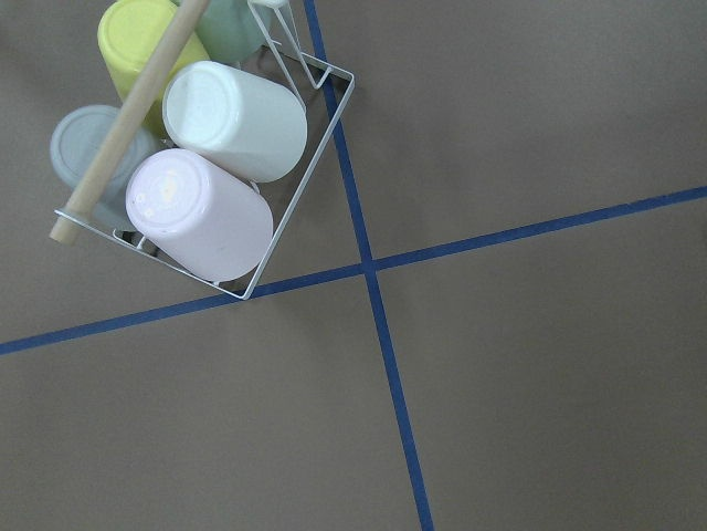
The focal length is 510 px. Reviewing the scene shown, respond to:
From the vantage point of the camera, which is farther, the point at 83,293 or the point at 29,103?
the point at 29,103

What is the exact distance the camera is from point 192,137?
12.23 inches

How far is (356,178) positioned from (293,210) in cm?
6.3

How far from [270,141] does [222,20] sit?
0.312 ft

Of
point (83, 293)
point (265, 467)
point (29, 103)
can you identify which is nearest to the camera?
point (265, 467)

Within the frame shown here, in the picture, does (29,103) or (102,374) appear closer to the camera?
(102,374)

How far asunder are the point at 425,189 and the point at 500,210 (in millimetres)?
68

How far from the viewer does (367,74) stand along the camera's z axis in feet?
1.563

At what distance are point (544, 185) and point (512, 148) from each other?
4.3cm

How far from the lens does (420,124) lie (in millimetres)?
467

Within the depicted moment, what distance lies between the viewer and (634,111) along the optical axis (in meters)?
0.459

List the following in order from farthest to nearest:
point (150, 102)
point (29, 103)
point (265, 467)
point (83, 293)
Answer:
point (29, 103), point (83, 293), point (265, 467), point (150, 102)

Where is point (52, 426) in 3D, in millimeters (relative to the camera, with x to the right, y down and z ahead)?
(-260, 136, 441)

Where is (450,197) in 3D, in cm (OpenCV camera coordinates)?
(8.5, -6.3, 45.5)

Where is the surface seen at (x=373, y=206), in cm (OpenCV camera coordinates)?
(1.8, -5.5, 45.7)

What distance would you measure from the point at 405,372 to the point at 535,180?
20.2 cm

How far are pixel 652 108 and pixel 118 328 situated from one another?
512 millimetres

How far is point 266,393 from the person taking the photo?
0.436 meters

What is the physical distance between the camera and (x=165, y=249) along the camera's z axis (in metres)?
0.312

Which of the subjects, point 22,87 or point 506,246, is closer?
point 506,246

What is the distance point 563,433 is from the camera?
0.420 metres

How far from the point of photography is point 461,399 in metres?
0.428

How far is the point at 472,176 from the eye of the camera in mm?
457
